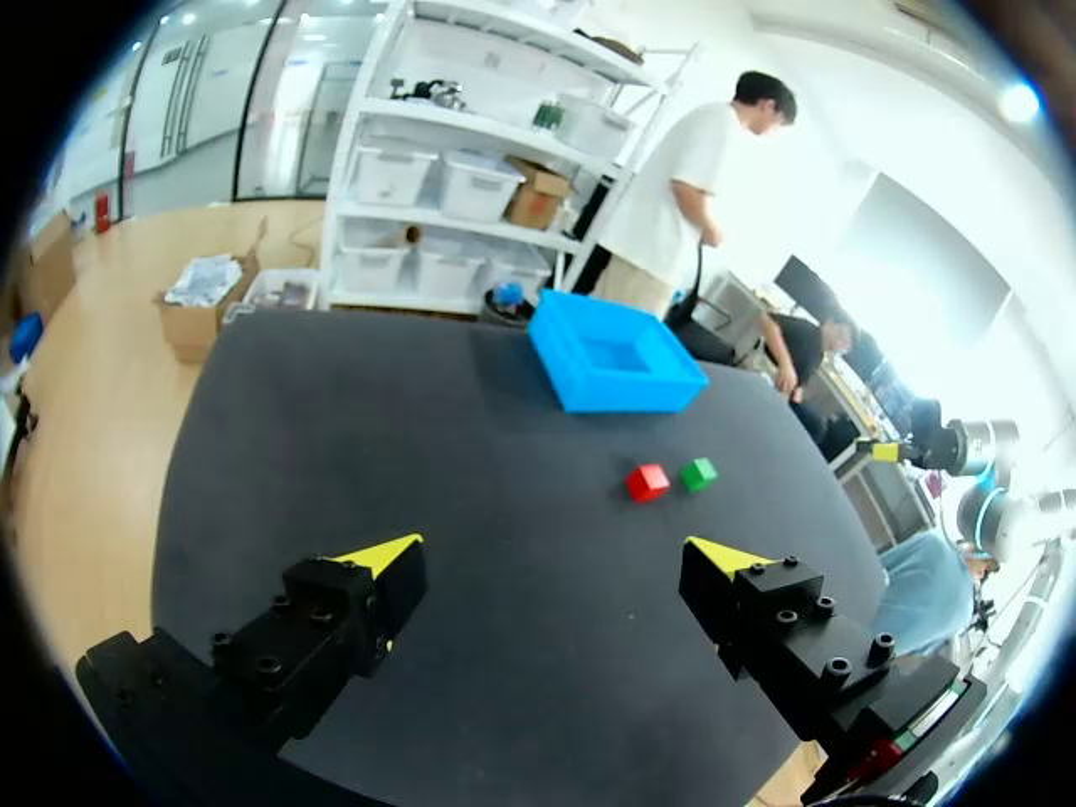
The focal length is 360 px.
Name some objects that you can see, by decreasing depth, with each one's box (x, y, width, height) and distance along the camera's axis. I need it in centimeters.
- computer monitor: [775, 256, 62, 65]; 235.2 cm
- clear plastic storage box: [486, 242, 65, 59]; 163.1 cm
- white metal shelf: [328, 289, 155, 25]; 140.5 cm
- clear plastic storage box: [417, 232, 69, 67]; 137.8 cm
- cardboard box: [508, 156, 64, 74]; 127.1 cm
- clear plastic storage box: [335, 219, 75, 74]; 119.3 cm
- white metal shelf: [335, 198, 247, 56]; 111.6 cm
- clear plastic storage box: [244, 269, 75, 42]; 110.7 cm
- clear plastic storage box: [440, 151, 85, 71]; 109.5 cm
- clear plastic storage box: [555, 94, 79, 66]; 106.3 cm
- clear plastic storage box: [351, 140, 86, 67]; 93.9 cm
- blue plastic bin: [530, 289, 178, 125]; 54.0 cm
- green cube: [683, 457, 35, 36]; 41.2 cm
- red cube: [627, 464, 42, 39]; 36.3 cm

